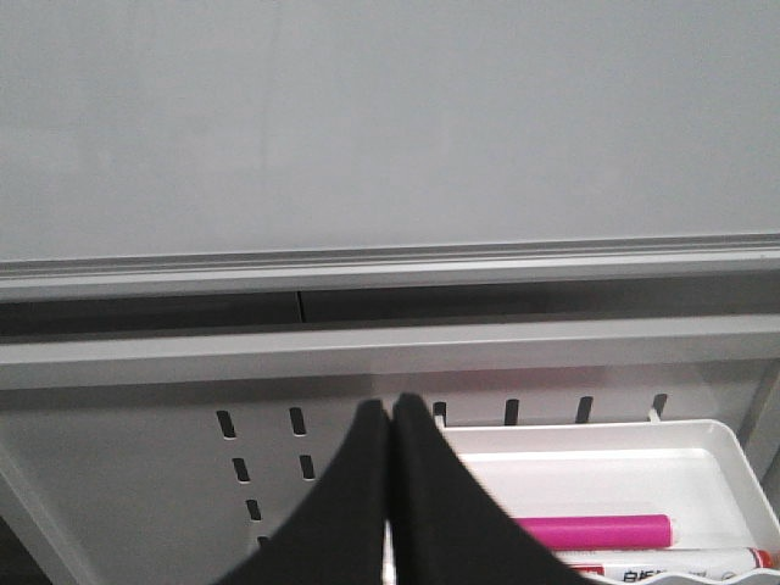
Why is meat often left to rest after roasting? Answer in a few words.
To keep its juices in
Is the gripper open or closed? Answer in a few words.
Closed, or very nearly
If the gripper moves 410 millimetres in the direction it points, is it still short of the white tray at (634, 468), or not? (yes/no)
No
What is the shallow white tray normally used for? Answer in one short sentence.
It is used to hold small items and keep them together.
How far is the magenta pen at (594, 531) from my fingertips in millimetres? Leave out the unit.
227
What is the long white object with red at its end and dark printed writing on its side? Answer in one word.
Marker
